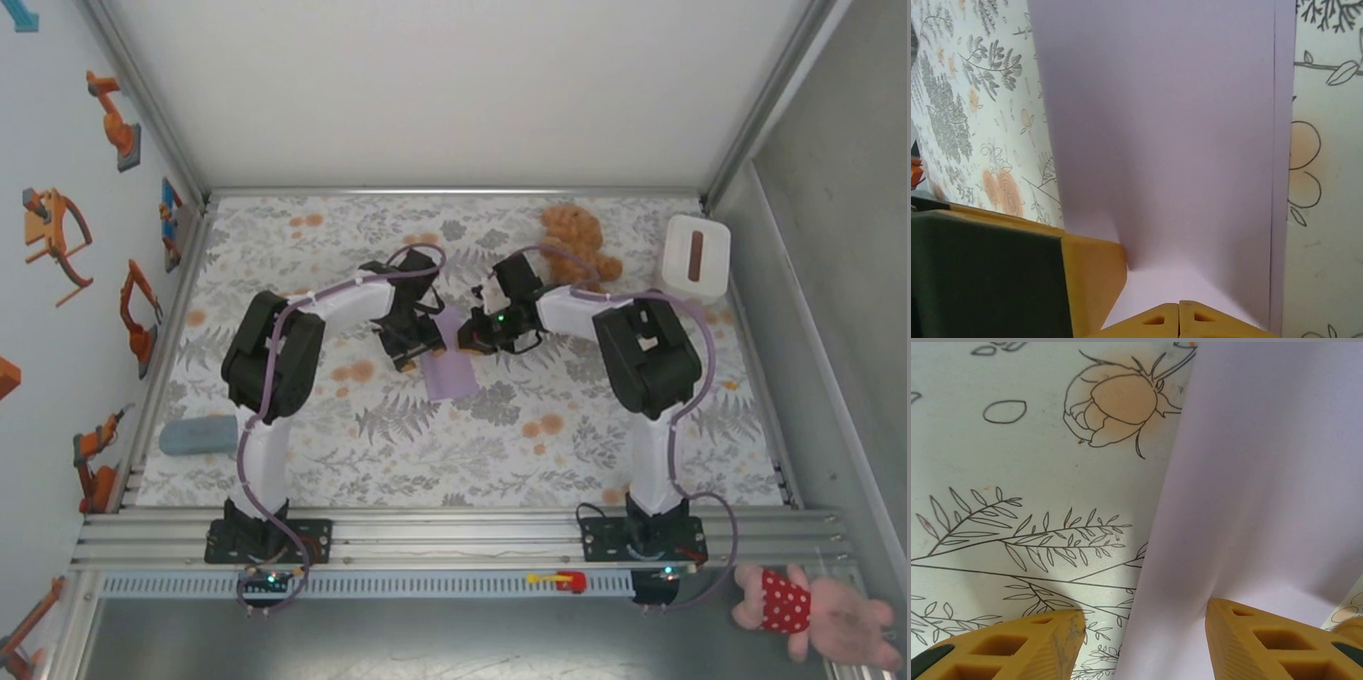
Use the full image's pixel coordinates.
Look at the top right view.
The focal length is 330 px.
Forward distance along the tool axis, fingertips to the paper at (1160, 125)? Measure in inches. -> Still 1.4 in.
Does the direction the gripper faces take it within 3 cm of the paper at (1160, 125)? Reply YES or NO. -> NO
